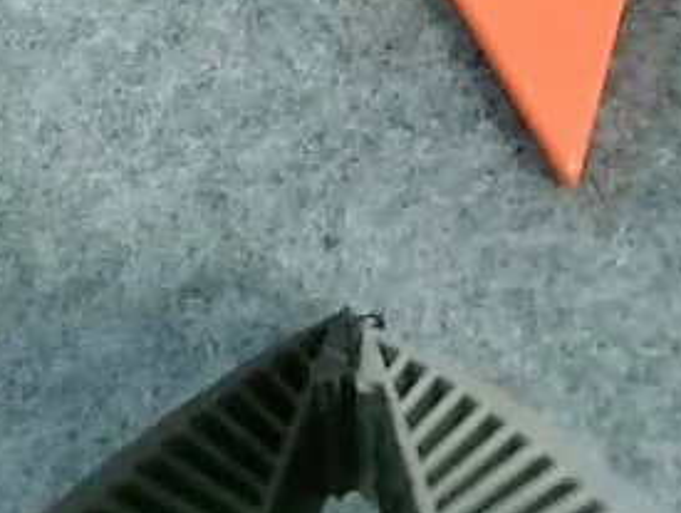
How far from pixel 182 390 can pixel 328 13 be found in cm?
5.2

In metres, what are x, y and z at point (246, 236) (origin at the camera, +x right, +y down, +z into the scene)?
(-0.012, -0.003, 0.146)

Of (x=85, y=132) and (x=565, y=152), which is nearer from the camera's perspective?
(x=565, y=152)

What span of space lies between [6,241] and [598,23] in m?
0.08

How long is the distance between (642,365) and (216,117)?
0.06 m

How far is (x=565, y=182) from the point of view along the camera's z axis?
0.429 feet

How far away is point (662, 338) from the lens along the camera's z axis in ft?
0.44

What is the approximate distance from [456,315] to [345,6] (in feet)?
0.14

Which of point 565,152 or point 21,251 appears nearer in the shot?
point 565,152

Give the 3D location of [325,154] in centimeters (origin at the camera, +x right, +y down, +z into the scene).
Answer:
(-0.2, -1.3, 14.4)

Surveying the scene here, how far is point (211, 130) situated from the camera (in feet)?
0.49

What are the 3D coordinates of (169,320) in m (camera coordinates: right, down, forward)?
(-0.022, 0.008, 0.147)

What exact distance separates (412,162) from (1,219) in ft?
0.18

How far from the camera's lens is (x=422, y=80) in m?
0.14

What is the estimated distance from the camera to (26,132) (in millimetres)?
154

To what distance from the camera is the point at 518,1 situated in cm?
13.1

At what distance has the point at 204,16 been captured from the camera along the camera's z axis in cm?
15.0

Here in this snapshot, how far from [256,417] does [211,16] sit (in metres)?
0.06

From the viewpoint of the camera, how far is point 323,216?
0.14 m

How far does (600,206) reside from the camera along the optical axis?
0.14m
